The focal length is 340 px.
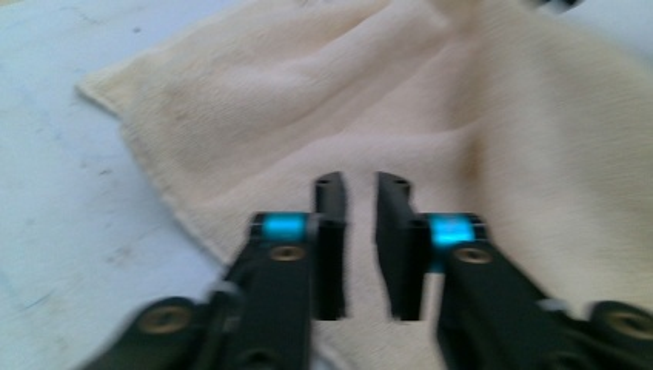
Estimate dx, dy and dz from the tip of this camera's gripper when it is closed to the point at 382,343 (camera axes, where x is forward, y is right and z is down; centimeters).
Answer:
(3.5, 1.5, 6.3)

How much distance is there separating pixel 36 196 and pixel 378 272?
0.184 meters

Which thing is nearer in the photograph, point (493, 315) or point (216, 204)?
point (493, 315)

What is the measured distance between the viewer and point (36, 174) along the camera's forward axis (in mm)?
183

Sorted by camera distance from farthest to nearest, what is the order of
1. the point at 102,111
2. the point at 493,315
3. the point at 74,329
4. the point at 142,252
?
the point at 102,111, the point at 142,252, the point at 74,329, the point at 493,315

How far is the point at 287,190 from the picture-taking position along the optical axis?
0.586ft

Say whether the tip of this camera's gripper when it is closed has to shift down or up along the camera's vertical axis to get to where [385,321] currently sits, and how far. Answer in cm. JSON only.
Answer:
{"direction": "down", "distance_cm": 5.6}

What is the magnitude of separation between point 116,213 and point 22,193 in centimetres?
5.2

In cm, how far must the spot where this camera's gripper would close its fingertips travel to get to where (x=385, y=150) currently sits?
9.0

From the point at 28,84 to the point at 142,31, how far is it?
8.8cm

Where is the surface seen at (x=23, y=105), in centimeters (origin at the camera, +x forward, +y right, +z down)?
(21.1, -19.3, -5.1)

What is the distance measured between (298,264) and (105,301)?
12.9 centimetres

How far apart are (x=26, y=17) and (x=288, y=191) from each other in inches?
10.66

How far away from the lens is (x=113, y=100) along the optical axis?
0.720ft

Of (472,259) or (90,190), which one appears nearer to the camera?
(472,259)

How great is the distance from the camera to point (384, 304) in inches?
6.25

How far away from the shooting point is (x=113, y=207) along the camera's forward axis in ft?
0.576

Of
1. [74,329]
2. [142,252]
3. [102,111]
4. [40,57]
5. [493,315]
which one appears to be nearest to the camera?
[493,315]

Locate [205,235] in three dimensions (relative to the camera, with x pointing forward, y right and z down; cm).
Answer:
(16.8, -6.1, 2.5)

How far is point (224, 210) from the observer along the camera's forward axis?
0.170 m

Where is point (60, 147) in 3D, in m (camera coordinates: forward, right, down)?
(0.195, -0.156, -0.022)

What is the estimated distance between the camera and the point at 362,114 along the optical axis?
8.41 inches

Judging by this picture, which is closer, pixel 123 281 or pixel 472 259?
pixel 472 259

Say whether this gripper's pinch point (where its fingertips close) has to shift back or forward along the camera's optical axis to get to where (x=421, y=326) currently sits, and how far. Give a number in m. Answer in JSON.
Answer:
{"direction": "forward", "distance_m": 0.039}

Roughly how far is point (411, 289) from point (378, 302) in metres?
0.084

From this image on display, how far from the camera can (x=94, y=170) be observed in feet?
0.616

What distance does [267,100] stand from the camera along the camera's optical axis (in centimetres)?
17.6
